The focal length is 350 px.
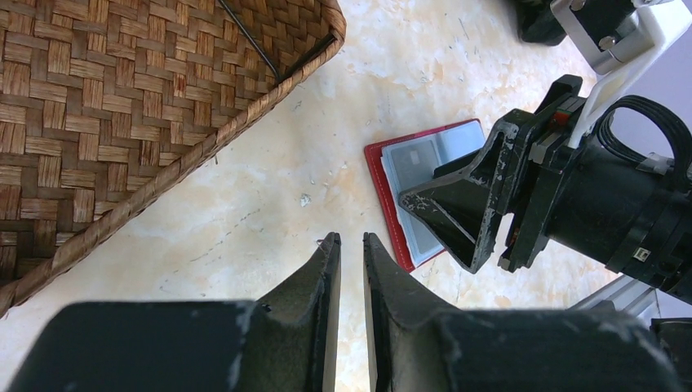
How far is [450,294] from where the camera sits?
1.012 feet

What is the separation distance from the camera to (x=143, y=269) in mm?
175

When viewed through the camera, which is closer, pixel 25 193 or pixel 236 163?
pixel 25 193

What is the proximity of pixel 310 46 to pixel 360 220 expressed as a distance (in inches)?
4.84

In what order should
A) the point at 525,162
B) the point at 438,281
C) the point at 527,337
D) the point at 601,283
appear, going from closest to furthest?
the point at 527,337
the point at 525,162
the point at 438,281
the point at 601,283

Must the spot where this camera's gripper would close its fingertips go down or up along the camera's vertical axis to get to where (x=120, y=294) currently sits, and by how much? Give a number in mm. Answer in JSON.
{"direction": "down", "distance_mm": 28}

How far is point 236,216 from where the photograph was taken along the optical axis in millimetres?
206

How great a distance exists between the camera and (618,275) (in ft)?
1.78

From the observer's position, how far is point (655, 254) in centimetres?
16.0

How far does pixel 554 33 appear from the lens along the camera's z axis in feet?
1.48

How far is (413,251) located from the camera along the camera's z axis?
0.28 meters

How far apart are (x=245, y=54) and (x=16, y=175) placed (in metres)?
0.13

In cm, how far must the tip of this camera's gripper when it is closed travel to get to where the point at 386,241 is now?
12.7

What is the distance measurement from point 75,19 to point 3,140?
6.8 cm

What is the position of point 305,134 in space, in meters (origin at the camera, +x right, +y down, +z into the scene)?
(-0.032, -0.042, 0.241)

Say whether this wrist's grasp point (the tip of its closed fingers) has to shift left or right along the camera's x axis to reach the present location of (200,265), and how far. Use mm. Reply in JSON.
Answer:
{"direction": "left", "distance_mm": 83}

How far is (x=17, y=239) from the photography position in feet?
0.49

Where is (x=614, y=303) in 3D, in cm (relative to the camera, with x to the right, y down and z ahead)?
(38.4, 15.7, 51.0)

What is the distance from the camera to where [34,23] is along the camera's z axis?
161 millimetres

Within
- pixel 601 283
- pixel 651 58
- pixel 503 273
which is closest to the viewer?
pixel 651 58

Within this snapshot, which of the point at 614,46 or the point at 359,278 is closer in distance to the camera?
the point at 614,46

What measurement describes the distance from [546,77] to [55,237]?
543mm

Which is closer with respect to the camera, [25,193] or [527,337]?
[527,337]

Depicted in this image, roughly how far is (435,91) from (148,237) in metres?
0.27

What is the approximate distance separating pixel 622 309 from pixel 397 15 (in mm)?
535

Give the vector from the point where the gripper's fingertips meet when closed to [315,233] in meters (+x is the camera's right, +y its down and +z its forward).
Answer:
(-0.024, 0.005, 0.087)

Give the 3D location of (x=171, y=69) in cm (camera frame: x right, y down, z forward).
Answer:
(-10.0, -7.0, 19.4)
